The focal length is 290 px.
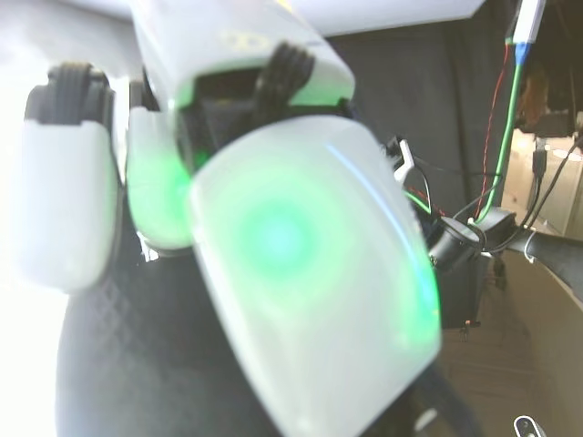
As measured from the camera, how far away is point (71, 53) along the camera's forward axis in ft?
1.286

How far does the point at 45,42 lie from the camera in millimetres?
363

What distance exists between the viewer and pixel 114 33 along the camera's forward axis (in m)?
0.442

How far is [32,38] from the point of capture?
350 millimetres

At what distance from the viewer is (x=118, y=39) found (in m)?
0.448

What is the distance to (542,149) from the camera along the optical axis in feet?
1.154

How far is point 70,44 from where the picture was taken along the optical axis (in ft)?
1.281
